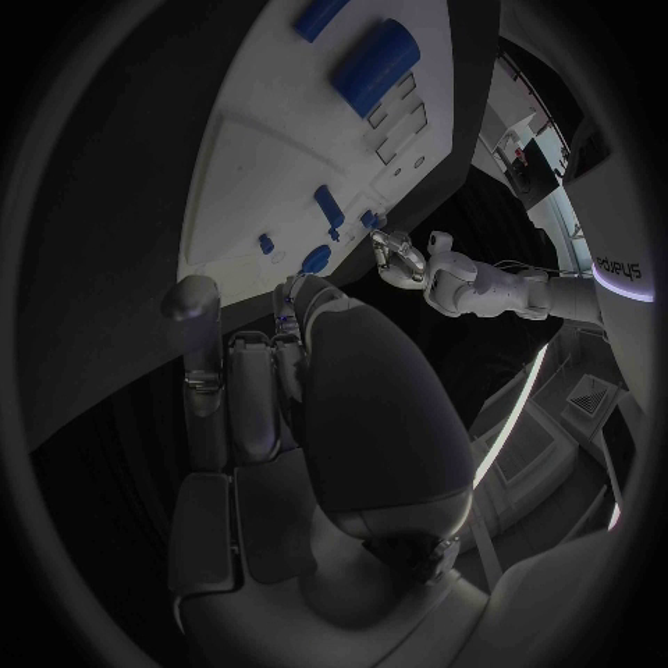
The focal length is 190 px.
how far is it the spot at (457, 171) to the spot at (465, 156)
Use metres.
0.070
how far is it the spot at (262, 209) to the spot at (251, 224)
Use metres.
0.015
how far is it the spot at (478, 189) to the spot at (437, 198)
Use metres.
0.938
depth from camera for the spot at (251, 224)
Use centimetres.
14.9
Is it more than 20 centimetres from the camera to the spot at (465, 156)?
yes
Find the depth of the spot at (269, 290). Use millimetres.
328
